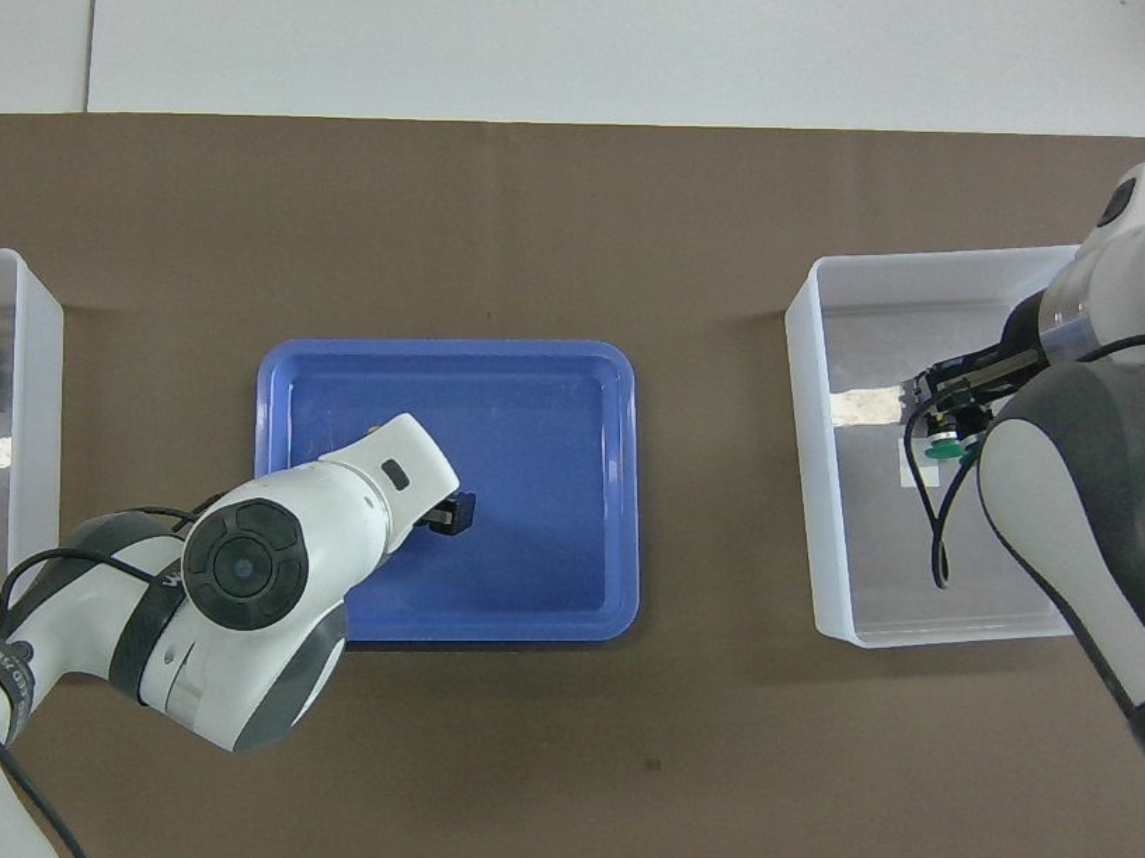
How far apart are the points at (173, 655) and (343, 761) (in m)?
0.320
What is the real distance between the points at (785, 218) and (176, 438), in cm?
61.3
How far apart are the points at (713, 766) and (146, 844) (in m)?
0.500
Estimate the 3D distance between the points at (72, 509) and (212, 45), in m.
0.471
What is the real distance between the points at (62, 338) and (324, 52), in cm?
37.5
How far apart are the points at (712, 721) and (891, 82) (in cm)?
64.4
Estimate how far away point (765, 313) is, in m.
0.904
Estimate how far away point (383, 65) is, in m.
0.938
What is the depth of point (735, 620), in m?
0.863
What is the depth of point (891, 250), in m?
0.922
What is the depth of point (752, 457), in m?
0.887
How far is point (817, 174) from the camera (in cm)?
92.7
